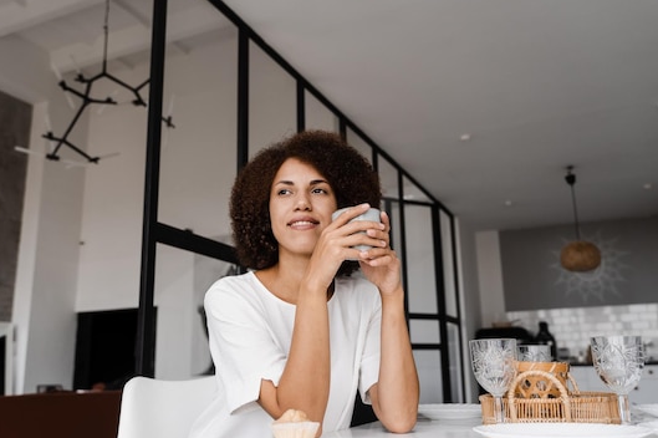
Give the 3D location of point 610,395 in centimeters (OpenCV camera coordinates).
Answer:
(53, 33, 115)

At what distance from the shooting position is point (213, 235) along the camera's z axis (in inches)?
108

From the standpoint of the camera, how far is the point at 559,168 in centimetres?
554

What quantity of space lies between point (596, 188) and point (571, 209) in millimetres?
830

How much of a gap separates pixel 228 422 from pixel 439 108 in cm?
352

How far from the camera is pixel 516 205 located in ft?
22.2

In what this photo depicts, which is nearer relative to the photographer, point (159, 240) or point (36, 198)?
point (159, 240)

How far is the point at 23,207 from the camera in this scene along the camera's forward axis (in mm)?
6081

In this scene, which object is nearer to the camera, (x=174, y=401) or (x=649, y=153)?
(x=174, y=401)

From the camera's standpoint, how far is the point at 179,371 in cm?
260

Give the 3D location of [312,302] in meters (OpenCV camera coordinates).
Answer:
(-0.03, 0.15, 1.08)

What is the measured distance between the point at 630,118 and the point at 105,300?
203 inches

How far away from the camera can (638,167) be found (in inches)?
219

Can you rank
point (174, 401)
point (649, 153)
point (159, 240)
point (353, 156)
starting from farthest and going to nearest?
point (649, 153), point (159, 240), point (353, 156), point (174, 401)

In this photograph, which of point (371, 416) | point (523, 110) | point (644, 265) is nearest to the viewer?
point (371, 416)

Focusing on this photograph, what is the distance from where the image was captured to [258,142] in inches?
126

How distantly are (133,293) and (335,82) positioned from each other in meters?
3.53

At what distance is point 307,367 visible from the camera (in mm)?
1035

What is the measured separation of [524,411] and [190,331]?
1844mm

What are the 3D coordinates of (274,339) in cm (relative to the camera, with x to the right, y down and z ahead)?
(-11, 24, 118)

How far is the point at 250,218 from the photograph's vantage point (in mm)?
1489

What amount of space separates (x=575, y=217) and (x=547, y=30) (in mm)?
4251
